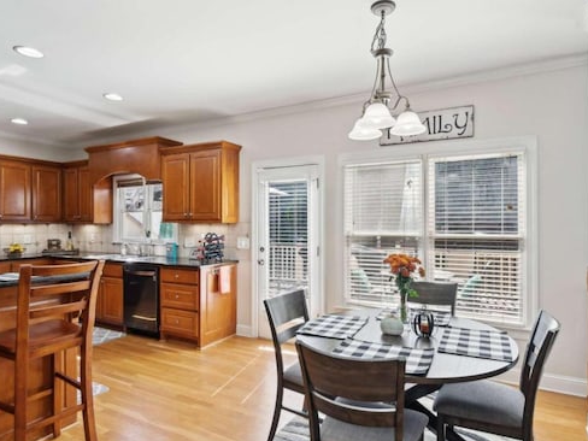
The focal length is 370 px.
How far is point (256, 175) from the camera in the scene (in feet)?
14.4

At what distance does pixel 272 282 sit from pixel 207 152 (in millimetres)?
1719

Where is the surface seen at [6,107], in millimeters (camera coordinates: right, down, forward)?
(-3213, -1261, 4312)

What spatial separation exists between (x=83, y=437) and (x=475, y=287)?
10.4 ft

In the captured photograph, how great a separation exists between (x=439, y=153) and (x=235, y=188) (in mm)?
2370

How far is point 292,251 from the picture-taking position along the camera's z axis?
13.6ft

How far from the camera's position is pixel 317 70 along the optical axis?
3212mm

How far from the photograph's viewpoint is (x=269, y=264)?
14.2 feet

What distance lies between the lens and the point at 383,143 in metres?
3.59

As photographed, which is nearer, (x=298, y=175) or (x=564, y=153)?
(x=564, y=153)

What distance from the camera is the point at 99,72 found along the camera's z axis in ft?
11.1

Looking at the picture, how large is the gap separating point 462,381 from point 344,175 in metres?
2.62

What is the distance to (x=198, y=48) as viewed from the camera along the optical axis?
2.88 metres

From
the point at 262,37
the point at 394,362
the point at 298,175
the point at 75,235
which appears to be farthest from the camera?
the point at 75,235

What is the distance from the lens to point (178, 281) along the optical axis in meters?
4.15

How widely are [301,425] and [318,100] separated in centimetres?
306

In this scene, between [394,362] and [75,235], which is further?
[75,235]

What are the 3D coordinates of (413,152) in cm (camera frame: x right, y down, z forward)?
(115, -65, 344)

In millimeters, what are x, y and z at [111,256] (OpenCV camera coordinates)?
(-2554, 505, 5280)

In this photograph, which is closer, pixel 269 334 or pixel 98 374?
pixel 98 374

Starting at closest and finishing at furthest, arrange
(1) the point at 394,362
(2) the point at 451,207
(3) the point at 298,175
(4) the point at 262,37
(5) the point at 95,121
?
(1) the point at 394,362 < (4) the point at 262,37 < (2) the point at 451,207 < (3) the point at 298,175 < (5) the point at 95,121

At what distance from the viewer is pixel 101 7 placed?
2.36 metres

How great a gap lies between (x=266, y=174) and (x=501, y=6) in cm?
274
